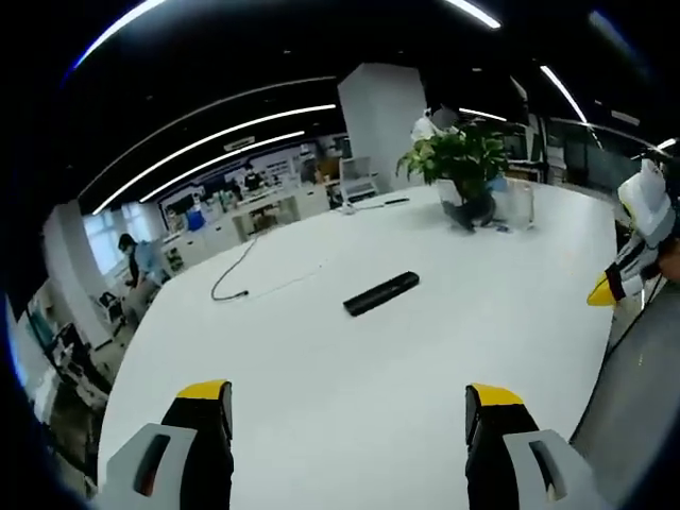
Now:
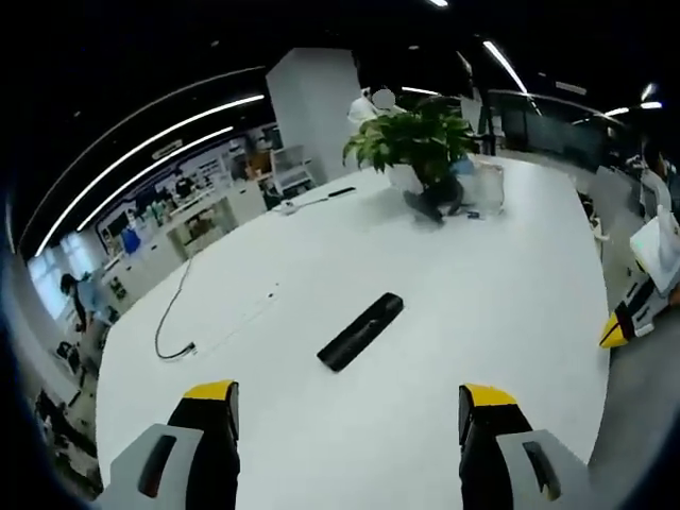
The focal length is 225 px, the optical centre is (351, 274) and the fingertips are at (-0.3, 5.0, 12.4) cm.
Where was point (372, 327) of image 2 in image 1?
[392, 291]
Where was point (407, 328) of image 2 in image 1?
[418, 297]
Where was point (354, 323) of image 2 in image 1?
[379, 286]
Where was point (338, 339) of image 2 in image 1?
[364, 295]
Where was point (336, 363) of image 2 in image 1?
[356, 310]
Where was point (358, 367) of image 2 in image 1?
[374, 316]
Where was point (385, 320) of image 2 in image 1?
[402, 288]
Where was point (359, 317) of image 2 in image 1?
[385, 283]
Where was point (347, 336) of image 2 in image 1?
[372, 294]
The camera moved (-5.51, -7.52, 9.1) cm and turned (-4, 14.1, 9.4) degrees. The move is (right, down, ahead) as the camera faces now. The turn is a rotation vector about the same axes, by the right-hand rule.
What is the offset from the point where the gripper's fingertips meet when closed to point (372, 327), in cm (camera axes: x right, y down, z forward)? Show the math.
Same point in image 1: (392, 291)
Lens distortion: small
Without the rotation = (392, 291) rotated by (4, -14.1, -9.4) degrees = (337, 273)
Parallax in y = 273 - 327 = -54 px
Pixels from centre = 273 - 274 = -1 px
Depth = (focal length * move down - pixels from centre * move ahead) / parallax = (225 * (-7.52) - (-1) * 9.1) / (-54) = (-1692 - (-9.1)) / (-54) = -1682.9 / (-54) = 31.2 cm
Right of the camera: about 3.0 cm
Down from the camera: about 7.6 cm
Offset = (right, down, depth) - fingertips = (3.0, 7.6, 31.2) - (-0.3, 5.0, 12.4) = (3.3, 2.6, 18.8) cm
Would the fingertips close on that exact spot? no
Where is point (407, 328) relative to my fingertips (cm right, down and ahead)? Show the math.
Same point in image 1: (418, 297)
Lens distortion: small
Without the rotation = (418, 297) rotated by (4, -14.1, -9.4) degrees = (362, 274)
Parallax in y = 274 - 328 = -54 px
Pixels from centre = 274 - 274 = 0 px
Depth = (focal length * move down - pixels from centre * move ahead) / parallax = (225 * (-7.52) - 0 * 9.1) / (-54) = (-1692 - 0) / (-54) = -1692 / (-54) = 31.3 cm
Right of the camera: about 8.1 cm
Down from the camera: about 8.0 cm
Offset = (right, down, depth) - fingertips = (8.1, 8.0, 31.3) - (-0.3, 5.0, 12.4) = (8.4, 3.0, 18.9) cm
Would the fingertips close on that exact spot? no
